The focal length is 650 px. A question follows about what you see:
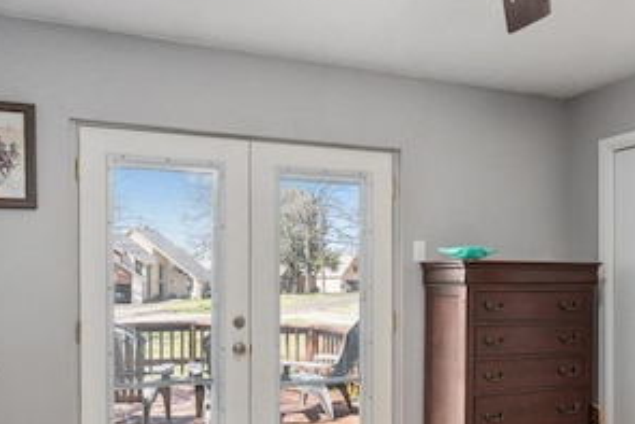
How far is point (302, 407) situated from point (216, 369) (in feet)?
1.75

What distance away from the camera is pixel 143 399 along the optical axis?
311cm

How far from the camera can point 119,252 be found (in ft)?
10.2

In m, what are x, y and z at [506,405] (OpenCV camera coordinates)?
(1.01, 1.03, 3.32)

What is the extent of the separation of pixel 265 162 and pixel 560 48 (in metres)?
1.58

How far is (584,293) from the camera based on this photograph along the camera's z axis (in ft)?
11.7

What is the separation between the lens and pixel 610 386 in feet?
12.2

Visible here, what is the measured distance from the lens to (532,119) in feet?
13.6

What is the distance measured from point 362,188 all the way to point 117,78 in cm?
137

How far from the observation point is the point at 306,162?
3.54m

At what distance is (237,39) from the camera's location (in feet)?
10.7

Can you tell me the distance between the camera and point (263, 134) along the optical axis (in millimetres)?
3422

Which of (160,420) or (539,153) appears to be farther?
(539,153)

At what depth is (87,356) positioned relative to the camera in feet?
9.86

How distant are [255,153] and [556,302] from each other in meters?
1.80

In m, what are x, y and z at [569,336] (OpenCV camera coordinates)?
(1.39, 0.69, 3.50)

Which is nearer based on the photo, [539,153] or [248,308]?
[248,308]

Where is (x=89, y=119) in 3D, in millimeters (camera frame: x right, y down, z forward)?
(-1045, -407, 3108)

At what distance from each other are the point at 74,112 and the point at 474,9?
6.02 ft

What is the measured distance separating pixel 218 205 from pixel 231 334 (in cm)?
66
